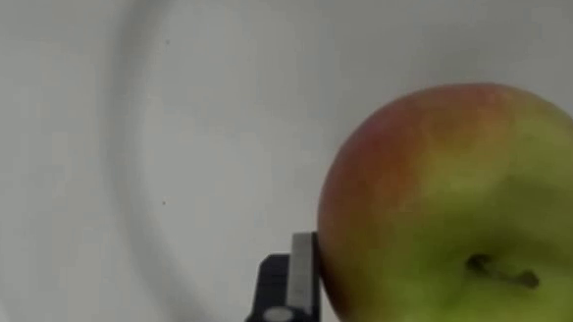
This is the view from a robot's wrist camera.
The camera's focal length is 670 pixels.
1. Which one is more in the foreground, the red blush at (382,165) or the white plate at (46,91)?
the red blush
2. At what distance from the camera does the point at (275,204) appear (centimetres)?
about 20.4 centimeters
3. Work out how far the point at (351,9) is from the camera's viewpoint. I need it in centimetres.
about 19.1 centimeters
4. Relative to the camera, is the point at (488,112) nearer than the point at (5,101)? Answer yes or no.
yes
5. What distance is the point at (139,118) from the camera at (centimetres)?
about 20.6 centimeters
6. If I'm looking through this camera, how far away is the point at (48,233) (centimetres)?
about 20.5 centimeters
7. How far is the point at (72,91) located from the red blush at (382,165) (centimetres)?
about 10.4 centimeters
